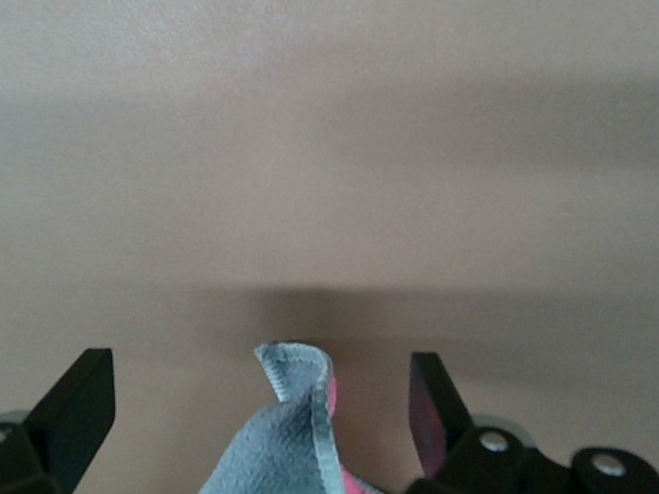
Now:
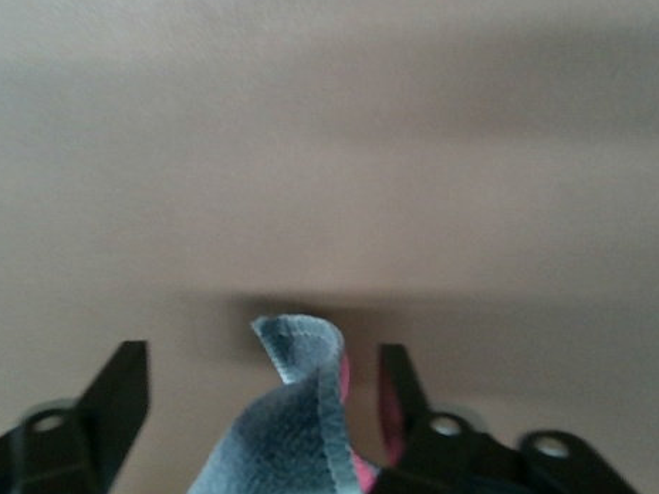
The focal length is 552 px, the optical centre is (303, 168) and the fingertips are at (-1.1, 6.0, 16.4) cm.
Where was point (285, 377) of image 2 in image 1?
[281, 397]
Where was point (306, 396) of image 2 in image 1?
[300, 410]
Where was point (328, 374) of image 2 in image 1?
[320, 390]
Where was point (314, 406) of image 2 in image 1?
[308, 418]
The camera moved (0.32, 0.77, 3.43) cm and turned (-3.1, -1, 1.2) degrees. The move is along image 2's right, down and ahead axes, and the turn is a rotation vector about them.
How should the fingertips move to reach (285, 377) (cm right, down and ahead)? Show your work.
In image 1: (281, 397)
Lens distortion: small
With the camera's turn undone = (281, 397) rotated by (3.1, 1, -1.2) degrees = (295, 363)
Shift in y = 363 - 377 = -14 px
Pixels from centre = 363 - 168 = 195 px
Depth = (focal length · move down - pixels from centre · move ahead) / shift = (552 · 0.77 - 195 · 3.43) / (-14) = (425.04 - 668.85) / (-14) = -243.81 / (-14) = 17.4 cm
Right of the camera = (x - centre x) · depth / focal length = (285 - 303) · 17.4 / 552 = -0.6 cm
Down from the camera = (y - centre y) · depth / focal length = (377 - 168) · 17.4 / 552 = 6.6 cm
From the fingertips = (right, down, depth) - fingertips = (-0.6, 6.6, 17.4) - (-1.1, 6.0, 16.4) = (0.5, 0.6, 1.0) cm
Between the fingers? maybe
